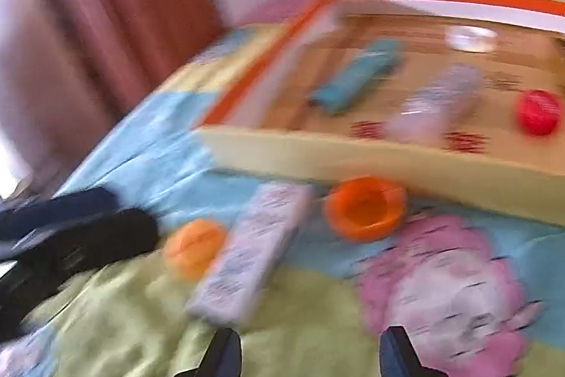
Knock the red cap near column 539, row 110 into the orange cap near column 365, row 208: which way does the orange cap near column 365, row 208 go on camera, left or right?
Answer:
left
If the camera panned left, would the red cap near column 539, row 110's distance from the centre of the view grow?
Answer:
yes
